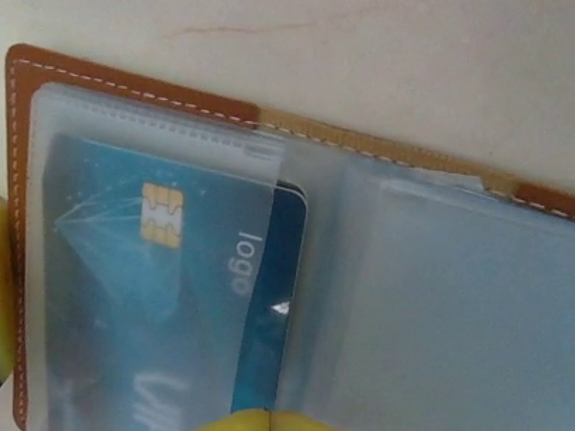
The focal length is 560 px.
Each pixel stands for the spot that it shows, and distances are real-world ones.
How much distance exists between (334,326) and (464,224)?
30mm

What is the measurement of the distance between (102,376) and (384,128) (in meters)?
0.082

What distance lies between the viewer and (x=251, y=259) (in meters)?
0.100

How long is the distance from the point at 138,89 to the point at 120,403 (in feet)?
0.225

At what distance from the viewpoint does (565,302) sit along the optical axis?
87 mm

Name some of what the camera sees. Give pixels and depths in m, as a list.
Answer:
- blue credit card (169, 282): 0.106 m

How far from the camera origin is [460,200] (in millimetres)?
89

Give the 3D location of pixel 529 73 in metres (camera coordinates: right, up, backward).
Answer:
(0.035, 0.020, -0.082)

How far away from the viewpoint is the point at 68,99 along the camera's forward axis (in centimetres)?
10.9

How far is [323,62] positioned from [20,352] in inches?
4.02

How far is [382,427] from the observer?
105 mm

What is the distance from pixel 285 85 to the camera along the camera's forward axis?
97 millimetres

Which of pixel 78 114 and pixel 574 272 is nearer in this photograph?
pixel 574 272

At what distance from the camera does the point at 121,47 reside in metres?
0.109

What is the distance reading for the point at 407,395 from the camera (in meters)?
0.101

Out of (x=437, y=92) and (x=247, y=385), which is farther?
(x=247, y=385)

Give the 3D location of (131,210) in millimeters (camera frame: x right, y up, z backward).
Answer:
(-30, 1, -105)
